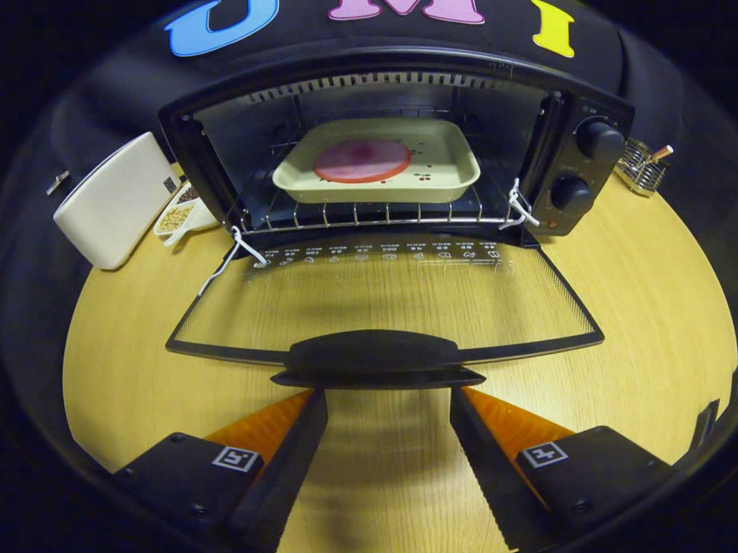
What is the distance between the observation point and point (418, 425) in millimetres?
160

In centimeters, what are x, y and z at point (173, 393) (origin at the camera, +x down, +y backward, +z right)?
(12.7, -18.8, -19.2)

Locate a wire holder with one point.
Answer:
(640,170)

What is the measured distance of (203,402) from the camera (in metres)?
0.183

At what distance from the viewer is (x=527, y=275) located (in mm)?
222

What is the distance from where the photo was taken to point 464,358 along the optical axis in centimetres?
15.0

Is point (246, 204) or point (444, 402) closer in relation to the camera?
point (444, 402)

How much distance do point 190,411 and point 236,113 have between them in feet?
1.000

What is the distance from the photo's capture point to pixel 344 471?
143 millimetres

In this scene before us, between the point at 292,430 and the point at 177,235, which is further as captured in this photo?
the point at 177,235

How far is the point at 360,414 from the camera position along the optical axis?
171 millimetres

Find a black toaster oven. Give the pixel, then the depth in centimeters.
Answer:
[577,165], 15.1 centimeters

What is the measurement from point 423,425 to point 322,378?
0.081 metres

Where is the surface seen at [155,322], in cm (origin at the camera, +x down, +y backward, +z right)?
(5.8, -24.0, -25.0)

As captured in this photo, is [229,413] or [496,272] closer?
[229,413]

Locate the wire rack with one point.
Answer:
(378, 215)

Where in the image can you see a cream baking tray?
[428, 178]

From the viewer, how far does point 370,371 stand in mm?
150

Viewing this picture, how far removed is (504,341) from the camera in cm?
18.6

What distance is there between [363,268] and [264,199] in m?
0.125

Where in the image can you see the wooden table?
(661, 323)

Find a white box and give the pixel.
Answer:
(116,199)

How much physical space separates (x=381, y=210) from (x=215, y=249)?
0.211 m
